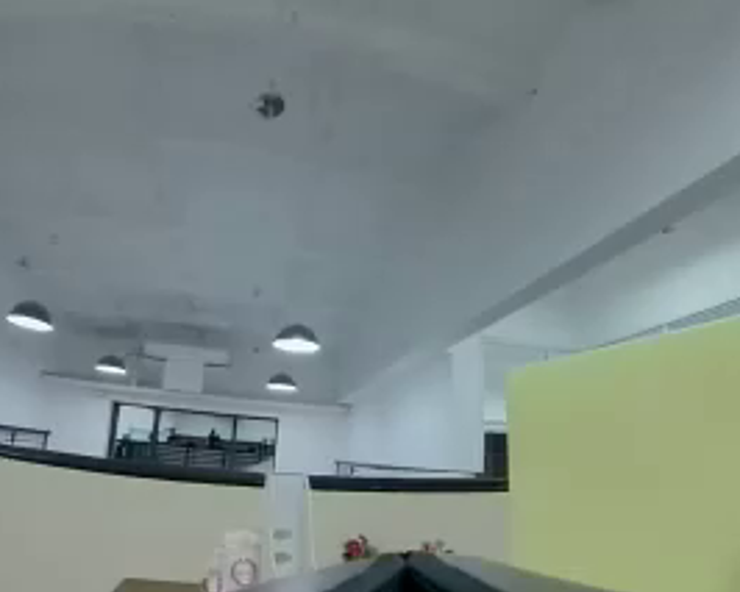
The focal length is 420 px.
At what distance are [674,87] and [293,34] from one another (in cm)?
210.9

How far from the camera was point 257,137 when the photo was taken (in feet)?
10.414

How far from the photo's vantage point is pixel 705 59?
1306mm

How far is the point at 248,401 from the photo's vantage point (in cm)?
620.5

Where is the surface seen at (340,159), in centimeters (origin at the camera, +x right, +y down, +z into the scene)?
(-24.1, -111.1, 336.6)

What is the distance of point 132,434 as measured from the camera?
19.158 feet

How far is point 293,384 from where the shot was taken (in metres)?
6.253

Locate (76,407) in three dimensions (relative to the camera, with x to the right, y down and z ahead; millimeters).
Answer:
(-4614, 1643, 5741)

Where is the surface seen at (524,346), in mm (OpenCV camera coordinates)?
(1619, 513, 4198)

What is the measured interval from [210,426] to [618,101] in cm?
637.3

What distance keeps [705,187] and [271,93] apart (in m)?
2.070

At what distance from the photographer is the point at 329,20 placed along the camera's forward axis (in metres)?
2.348

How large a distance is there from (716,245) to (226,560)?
3450 millimetres

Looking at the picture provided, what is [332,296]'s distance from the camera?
5334 mm

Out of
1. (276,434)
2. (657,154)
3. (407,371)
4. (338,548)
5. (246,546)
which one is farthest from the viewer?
(276,434)

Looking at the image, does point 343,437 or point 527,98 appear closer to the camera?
point 527,98

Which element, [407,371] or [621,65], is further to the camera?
[407,371]

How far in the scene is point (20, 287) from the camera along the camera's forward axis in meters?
4.955

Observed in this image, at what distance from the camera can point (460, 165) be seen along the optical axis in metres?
3.319

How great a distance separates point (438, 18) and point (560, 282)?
5.727ft

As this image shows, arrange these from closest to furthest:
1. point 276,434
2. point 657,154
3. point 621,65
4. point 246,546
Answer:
1. point 246,546
2. point 657,154
3. point 621,65
4. point 276,434

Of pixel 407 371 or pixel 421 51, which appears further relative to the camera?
pixel 407 371

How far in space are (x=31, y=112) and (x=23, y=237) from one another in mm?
1996
